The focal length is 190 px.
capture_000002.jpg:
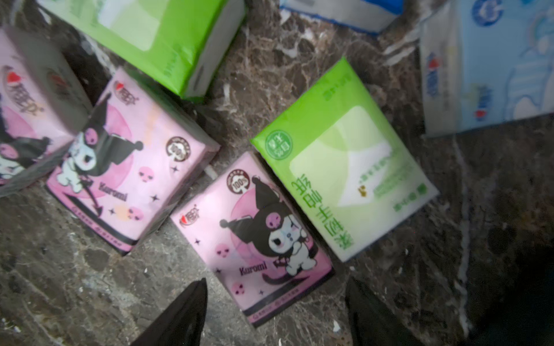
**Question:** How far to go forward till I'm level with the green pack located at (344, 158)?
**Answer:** approx. 1.7 centimetres

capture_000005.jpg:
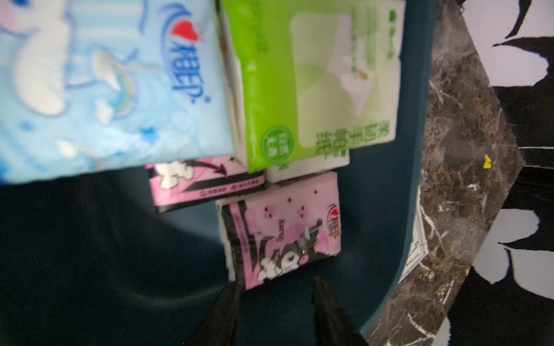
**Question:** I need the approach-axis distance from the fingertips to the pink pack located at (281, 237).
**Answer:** approx. 2.1 centimetres

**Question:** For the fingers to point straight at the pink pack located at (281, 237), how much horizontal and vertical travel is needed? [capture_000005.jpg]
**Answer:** right 0.3 centimetres, then up 1.1 centimetres

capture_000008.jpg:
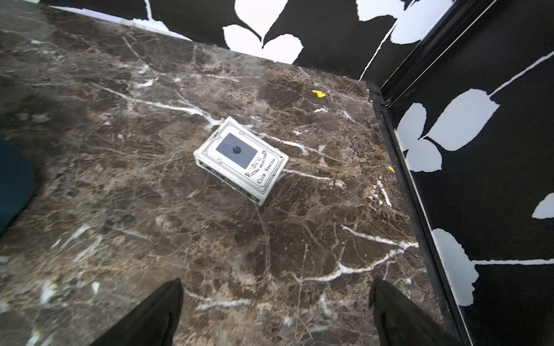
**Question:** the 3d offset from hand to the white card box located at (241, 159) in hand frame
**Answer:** left 3.9 centimetres, then up 0.5 centimetres, then forward 14.2 centimetres

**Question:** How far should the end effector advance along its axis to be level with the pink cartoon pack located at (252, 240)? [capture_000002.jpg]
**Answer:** approx. 0.9 centimetres

